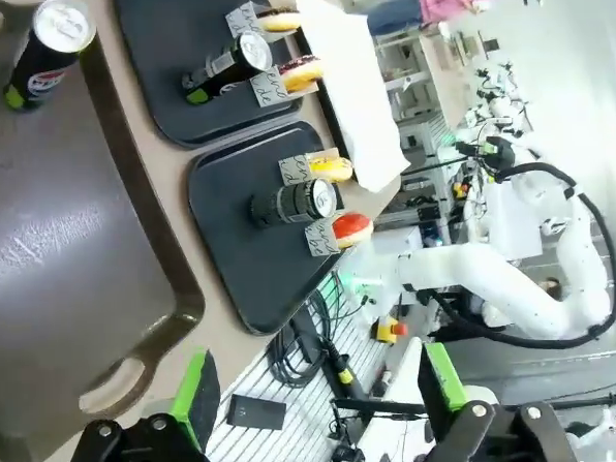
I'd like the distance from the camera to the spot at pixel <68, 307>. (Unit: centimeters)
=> 28.9 cm
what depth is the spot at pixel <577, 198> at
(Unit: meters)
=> 0.828 m
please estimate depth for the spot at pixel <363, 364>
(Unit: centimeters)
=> 107.7 cm
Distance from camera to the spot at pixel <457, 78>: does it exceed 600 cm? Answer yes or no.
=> no
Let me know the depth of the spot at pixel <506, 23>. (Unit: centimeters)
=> 303.1 cm
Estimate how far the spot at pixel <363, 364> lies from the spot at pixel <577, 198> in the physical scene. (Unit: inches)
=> 31.2 in
